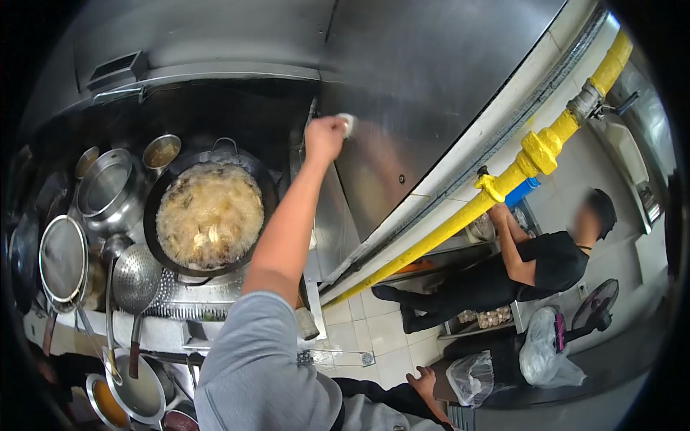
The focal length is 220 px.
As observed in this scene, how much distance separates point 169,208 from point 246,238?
282 millimetres

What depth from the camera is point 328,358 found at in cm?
123.6

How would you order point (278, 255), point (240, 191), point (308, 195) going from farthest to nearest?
point (240, 191), point (308, 195), point (278, 255)

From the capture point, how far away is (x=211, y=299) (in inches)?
22.91

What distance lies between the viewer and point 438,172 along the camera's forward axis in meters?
0.268

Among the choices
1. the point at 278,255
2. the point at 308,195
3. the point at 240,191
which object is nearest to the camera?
the point at 278,255

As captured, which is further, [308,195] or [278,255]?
[308,195]

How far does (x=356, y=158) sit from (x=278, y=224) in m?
0.298

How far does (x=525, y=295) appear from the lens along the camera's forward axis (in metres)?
0.677

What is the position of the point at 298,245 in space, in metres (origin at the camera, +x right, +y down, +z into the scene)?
(-0.076, 0.035, 0.350)

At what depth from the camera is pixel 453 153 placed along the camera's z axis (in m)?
0.240

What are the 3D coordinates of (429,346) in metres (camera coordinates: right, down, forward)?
(0.675, 0.975, 1.478)

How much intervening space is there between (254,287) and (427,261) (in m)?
1.588

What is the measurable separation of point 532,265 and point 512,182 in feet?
2.266

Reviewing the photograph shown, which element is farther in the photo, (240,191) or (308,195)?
(240,191)

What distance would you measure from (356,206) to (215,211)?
419 mm

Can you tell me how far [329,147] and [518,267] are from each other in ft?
2.715

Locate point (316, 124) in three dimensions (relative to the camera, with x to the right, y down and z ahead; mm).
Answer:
(-54, -188, 385)

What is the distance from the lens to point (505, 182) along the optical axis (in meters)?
0.229

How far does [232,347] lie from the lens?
0.543ft

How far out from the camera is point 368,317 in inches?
56.46

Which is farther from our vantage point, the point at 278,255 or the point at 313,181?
the point at 313,181

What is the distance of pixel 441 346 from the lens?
148.0 centimetres
